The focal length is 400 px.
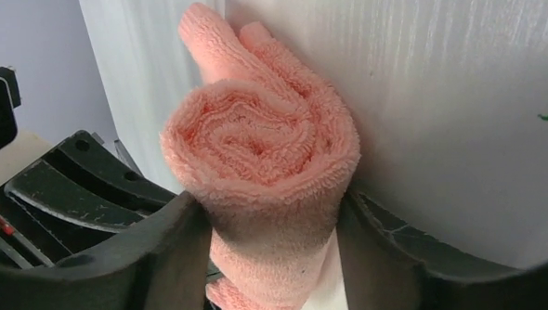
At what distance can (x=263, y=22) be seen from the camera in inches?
6.31

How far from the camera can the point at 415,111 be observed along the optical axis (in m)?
0.110

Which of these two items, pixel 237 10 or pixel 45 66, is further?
pixel 45 66

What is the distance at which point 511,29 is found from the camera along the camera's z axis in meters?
0.080

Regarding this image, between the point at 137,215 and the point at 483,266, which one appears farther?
the point at 137,215

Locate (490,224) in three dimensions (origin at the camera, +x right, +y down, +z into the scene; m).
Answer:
(0.055, 0.018, 0.102)

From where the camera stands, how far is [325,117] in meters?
0.130

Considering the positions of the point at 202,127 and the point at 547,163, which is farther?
the point at 202,127

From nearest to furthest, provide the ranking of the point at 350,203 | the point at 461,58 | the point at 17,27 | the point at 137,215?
the point at 461,58 → the point at 350,203 → the point at 137,215 → the point at 17,27

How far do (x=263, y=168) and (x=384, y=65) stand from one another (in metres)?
0.047

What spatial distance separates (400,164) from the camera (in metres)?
0.122

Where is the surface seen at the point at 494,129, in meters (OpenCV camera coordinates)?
(0.051, -0.006, 0.092)

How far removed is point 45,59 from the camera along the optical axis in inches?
24.06

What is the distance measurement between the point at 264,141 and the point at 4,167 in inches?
6.44

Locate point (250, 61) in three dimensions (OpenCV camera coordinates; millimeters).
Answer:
(-9, -35, 147)

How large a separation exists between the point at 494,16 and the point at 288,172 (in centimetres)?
6.9

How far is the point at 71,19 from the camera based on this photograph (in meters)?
0.603

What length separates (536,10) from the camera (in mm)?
75

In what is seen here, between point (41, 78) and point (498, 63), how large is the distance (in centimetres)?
68.3

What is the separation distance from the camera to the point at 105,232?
0.683 ft

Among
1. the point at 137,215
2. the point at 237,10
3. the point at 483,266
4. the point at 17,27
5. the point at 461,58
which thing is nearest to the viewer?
the point at 483,266

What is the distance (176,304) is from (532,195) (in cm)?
8.4

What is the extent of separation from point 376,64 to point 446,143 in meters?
0.030
